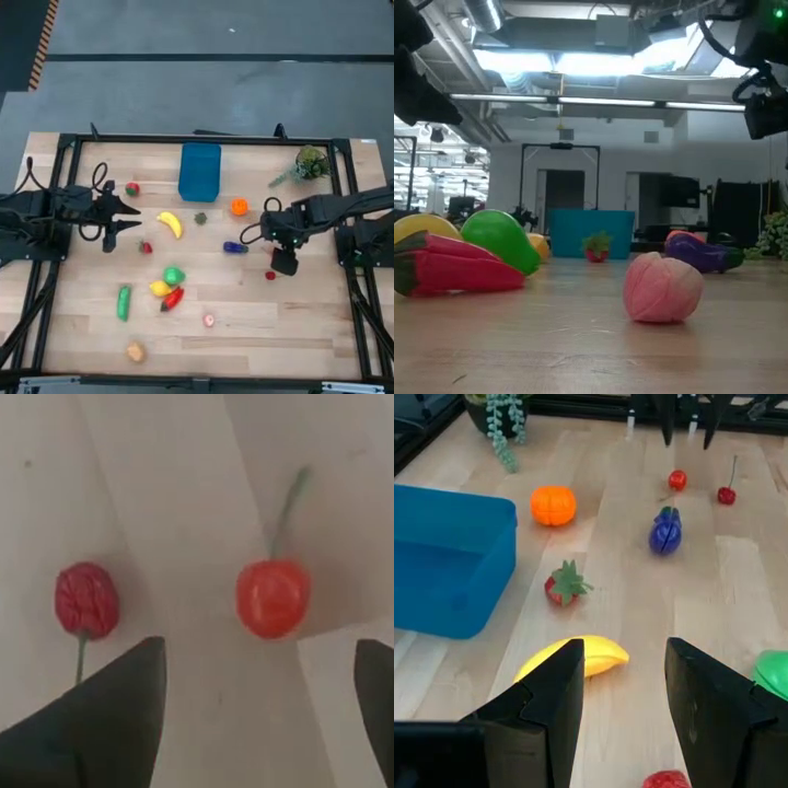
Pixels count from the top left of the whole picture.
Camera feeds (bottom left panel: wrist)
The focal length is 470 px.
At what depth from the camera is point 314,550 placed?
0.155 meters

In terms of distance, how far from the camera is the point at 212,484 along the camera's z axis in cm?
15.7

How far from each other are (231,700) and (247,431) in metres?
0.094

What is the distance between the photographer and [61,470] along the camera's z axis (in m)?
0.165

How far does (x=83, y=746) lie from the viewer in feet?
0.201

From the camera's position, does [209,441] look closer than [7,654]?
Yes

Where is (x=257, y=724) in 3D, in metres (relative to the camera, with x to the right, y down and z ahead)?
(0.022, 0.049, 0.173)

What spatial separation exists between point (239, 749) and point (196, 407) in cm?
12.2

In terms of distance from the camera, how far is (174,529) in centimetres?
16.3

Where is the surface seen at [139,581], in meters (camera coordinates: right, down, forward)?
(-0.020, -0.003, 0.169)

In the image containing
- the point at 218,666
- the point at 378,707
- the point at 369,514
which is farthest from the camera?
the point at 218,666

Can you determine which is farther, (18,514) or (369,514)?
(18,514)

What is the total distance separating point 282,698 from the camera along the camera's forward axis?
0.169 meters

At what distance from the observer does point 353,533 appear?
0.498 feet

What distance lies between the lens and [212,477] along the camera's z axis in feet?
0.513

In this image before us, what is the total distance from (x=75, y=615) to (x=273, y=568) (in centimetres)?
6.9

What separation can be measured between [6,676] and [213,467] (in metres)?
0.113

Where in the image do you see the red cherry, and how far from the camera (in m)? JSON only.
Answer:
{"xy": [270, 598], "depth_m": 0.142}
